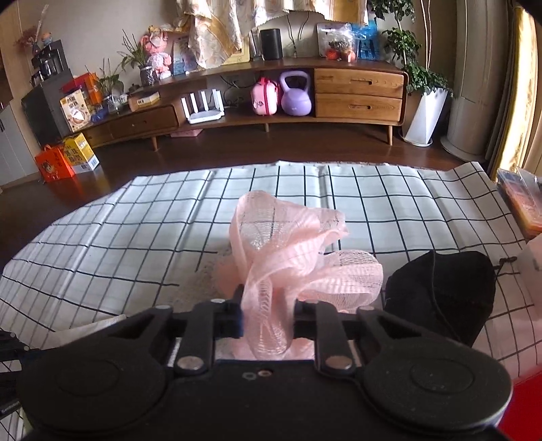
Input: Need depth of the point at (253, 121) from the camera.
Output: ~138.5 centimetres
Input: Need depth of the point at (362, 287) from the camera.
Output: ~13.4 centimetres
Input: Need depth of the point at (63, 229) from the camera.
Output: ~35.2 centimetres
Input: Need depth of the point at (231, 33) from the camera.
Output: ~114.2 centimetres
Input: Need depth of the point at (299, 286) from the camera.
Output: ~11.5 centimetres
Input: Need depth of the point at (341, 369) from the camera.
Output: ~5.1 centimetres
